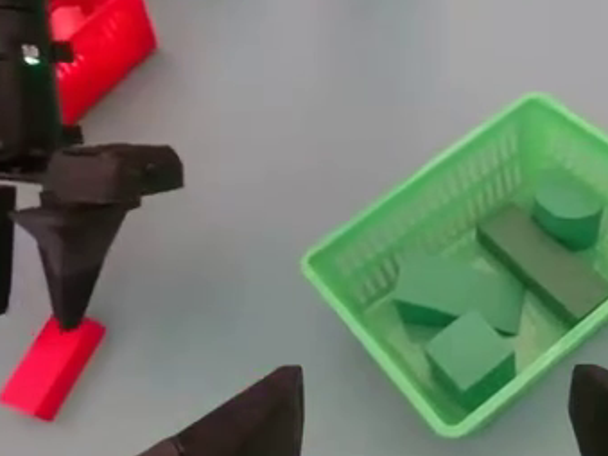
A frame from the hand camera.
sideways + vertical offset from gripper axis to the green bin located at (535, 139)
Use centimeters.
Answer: 6.8 centimeters to the right, 2.3 centimeters up
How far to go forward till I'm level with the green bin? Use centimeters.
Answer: approximately 20.9 centimeters
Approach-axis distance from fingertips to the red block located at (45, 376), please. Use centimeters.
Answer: approximately 18.3 centimeters
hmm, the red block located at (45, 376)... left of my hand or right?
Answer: left
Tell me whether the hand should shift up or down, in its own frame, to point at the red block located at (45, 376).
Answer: down
